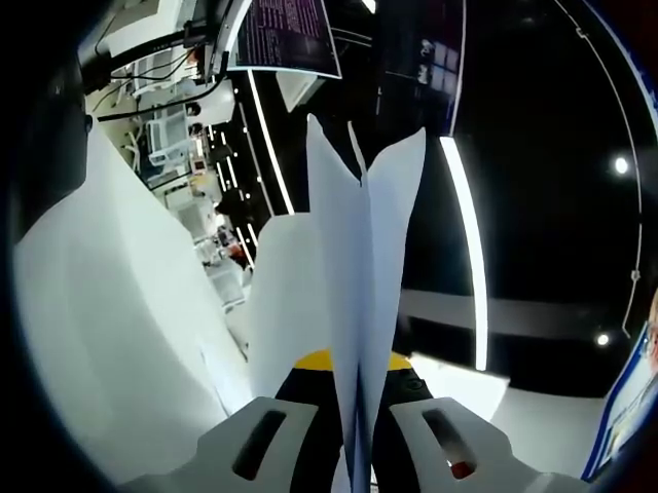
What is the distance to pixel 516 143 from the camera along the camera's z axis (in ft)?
4.330

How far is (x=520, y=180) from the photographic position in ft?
4.689

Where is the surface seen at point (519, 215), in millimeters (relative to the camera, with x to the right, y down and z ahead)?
(1624, -304, 1553)

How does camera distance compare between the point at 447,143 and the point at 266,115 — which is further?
the point at 266,115

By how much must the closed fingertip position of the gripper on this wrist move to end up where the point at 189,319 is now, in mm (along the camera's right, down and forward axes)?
(-223, 54, 114)

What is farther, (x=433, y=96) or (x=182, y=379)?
(x=433, y=96)

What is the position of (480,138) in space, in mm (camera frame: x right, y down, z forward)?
(1255, -1028, 1570)

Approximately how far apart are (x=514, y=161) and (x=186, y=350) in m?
2.272

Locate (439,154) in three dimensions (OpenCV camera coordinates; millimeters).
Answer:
(955, -960, 1958)

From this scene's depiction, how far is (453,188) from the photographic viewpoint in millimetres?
2006

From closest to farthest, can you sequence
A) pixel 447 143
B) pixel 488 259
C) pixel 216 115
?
1. pixel 447 143
2. pixel 488 259
3. pixel 216 115

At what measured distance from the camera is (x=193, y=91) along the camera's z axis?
3.361m

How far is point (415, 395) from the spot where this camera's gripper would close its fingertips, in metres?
0.071

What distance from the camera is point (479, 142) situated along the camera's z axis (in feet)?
5.223

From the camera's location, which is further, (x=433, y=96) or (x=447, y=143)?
(x=447, y=143)

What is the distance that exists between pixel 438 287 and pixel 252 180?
203.57 inches

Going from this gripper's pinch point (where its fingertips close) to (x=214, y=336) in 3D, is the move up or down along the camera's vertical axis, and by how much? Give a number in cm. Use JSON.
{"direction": "down", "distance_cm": 13.1}

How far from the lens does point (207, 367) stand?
0.654ft

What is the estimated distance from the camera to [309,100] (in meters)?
2.789

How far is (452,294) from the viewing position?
2463mm

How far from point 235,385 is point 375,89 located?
684mm

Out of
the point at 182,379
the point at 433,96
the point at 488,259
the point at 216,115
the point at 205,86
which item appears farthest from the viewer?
the point at 216,115

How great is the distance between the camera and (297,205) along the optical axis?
4.141 metres

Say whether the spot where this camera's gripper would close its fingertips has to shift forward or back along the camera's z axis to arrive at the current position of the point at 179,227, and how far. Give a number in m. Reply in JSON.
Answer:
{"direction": "forward", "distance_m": 0.365}

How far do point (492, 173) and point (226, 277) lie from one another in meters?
2.991

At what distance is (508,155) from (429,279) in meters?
1.804

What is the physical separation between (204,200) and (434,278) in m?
2.926
